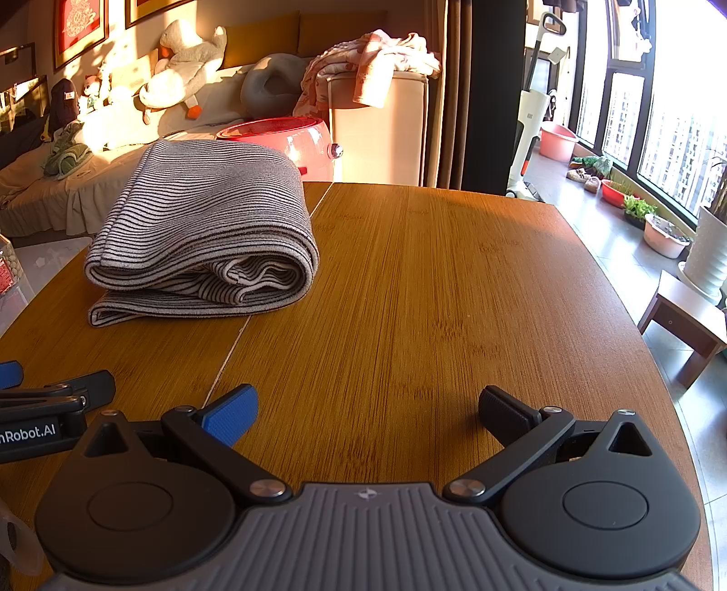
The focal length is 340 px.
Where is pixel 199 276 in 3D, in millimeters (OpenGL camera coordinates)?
(-103, 20, -188)

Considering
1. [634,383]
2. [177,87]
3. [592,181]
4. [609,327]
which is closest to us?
[634,383]

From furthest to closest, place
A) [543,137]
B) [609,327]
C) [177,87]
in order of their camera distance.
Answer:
[543,137] → [177,87] → [609,327]

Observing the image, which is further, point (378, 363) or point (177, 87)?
point (177, 87)

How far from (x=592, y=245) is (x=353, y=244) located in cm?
168.6

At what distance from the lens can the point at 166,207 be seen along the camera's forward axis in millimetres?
203

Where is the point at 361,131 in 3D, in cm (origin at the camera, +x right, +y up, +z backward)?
(-1.6, 43.2, -74.7)

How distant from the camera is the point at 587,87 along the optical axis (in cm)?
243.5

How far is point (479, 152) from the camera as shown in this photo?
45.31 inches

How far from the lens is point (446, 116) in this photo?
0.869 metres

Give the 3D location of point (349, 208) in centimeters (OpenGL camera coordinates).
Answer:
(-1.8, 9.8, -32.1)

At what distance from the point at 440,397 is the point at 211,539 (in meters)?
0.133

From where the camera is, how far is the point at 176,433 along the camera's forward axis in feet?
0.233

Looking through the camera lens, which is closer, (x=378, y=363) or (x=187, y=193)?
(x=378, y=363)

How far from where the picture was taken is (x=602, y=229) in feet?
5.206

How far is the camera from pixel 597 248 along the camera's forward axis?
4.658 ft

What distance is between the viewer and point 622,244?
1464 millimetres

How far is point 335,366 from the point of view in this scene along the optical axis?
17.3cm

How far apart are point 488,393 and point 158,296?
20.2 cm

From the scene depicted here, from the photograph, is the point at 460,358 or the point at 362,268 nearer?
the point at 460,358

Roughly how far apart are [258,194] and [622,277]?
1620 millimetres

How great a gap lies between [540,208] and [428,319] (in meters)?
0.250

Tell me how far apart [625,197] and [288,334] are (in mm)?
2464
